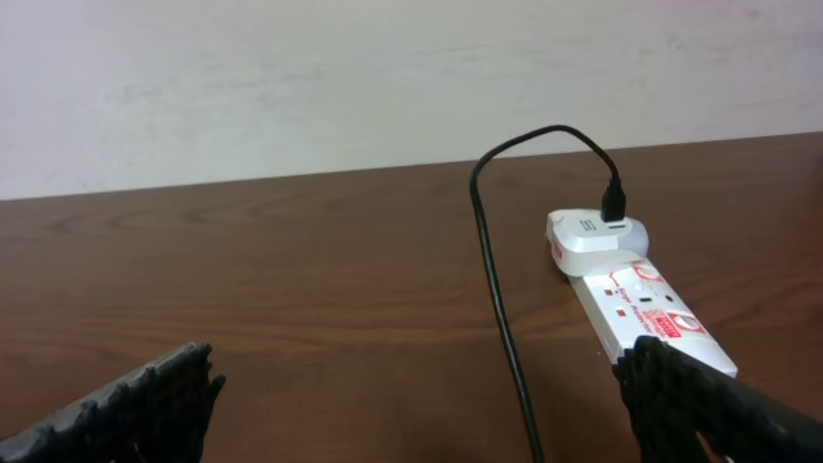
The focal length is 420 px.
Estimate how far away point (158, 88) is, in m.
0.571
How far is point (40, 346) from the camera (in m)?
0.378
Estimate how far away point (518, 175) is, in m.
0.553
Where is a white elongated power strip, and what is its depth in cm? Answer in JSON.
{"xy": [635, 308], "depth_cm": 29.1}
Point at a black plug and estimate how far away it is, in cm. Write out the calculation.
Pixel: (612, 211)
Opposite edges: (612, 221), (616, 177)
Apparent span = √((616 − 612)² + (221 − 177)²) = 44 px
Actual span ≈ 3.5 cm
Distance = focal length × actual span / apparent span = 420 × 3.5 / 44 = 33.4 cm
